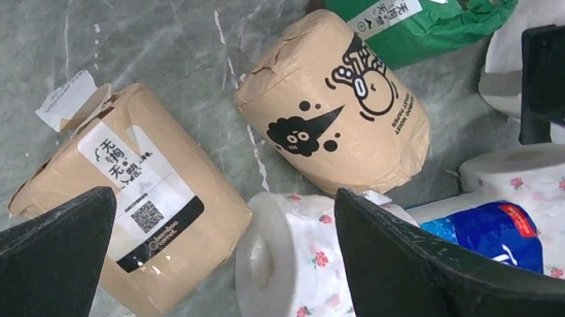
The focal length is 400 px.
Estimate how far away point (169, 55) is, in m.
0.339
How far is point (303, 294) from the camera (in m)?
0.255
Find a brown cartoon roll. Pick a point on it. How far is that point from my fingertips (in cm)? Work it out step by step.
Where the fingertips would meet: pixel (242, 198), depth ≈ 14.9 cm
Brown cartoon roll: pixel (327, 103), depth ≈ 27.7 cm
Forward = object depth - fingertip depth = 27.7 - 14.9 = 12.8 cm
Right of the fingertips ≈ 6.0 cm
Down from the fingertips ≈ -4.9 cm
Total distance = √(forward² + right² + down²) = √(12.8² + 6.0² + (-4.9)²) = 15.0 cm
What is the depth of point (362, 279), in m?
0.123
